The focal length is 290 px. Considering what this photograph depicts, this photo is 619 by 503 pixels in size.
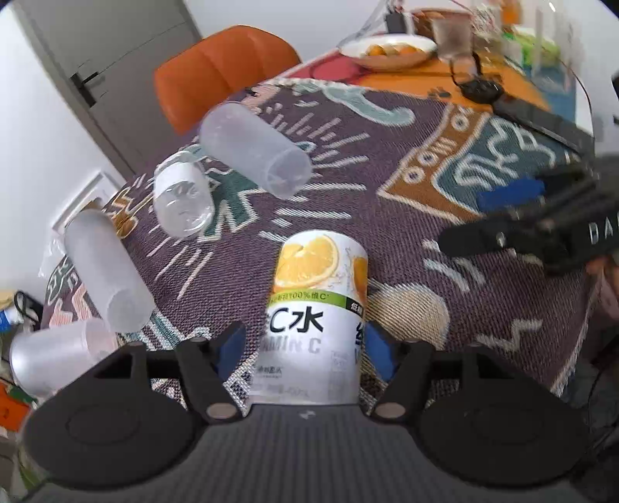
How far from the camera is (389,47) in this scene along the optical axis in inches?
18.56

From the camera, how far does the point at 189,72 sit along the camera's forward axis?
2.134 ft

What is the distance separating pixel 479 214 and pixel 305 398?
0.672ft

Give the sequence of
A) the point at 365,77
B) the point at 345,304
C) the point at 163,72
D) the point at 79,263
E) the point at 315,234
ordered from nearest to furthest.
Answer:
1. the point at 345,304
2. the point at 315,234
3. the point at 79,263
4. the point at 365,77
5. the point at 163,72

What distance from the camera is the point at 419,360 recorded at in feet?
0.274

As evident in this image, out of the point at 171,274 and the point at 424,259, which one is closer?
the point at 424,259

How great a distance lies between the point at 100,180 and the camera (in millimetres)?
1273

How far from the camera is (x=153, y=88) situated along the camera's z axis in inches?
49.74

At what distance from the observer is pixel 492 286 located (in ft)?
0.594

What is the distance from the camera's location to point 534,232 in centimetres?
8.4

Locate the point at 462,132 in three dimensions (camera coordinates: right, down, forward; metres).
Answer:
(0.179, -0.146, 0.275)

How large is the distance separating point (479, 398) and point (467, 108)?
0.346 m

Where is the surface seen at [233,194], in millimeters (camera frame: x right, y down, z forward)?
(-85, -74, 323)

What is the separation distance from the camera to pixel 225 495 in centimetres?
3.5

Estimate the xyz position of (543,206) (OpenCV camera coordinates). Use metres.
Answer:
(0.098, -0.022, 0.088)

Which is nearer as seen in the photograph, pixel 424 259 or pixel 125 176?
pixel 424 259

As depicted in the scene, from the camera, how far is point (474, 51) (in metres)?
0.395

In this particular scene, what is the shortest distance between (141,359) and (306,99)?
1.495 feet

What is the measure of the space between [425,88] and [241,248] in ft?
1.260

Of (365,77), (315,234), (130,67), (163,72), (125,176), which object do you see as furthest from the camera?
(125,176)

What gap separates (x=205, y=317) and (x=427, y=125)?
0.323 metres

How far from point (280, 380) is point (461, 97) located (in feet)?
1.460

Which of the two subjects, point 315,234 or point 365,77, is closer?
point 315,234
